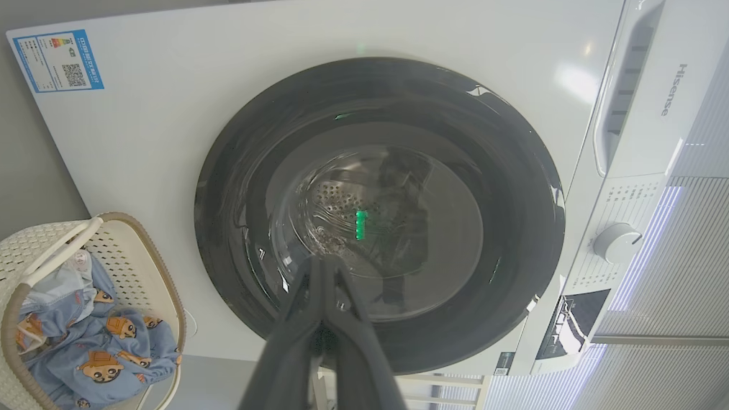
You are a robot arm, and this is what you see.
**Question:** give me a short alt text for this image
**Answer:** Gripper facing a white front-load washer, laundry basket beside it

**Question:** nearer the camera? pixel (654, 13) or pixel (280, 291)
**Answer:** Of the two, pixel (654, 13) and pixel (280, 291), the one nearest the camera is pixel (654, 13).

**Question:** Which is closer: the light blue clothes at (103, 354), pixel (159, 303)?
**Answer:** Between the light blue clothes at (103, 354) and pixel (159, 303), the one more in the foreground is the light blue clothes at (103, 354).

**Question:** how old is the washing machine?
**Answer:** Can't tell its age from the photo

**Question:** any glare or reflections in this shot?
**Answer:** Yes, reflections on the round glass door

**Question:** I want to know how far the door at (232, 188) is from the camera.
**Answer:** Seen from the camera, the door at (232, 188) lies at a depth of 43.0 centimeters.

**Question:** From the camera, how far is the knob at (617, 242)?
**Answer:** Seen from the camera, the knob at (617, 242) lies at a depth of 45.8 centimeters.

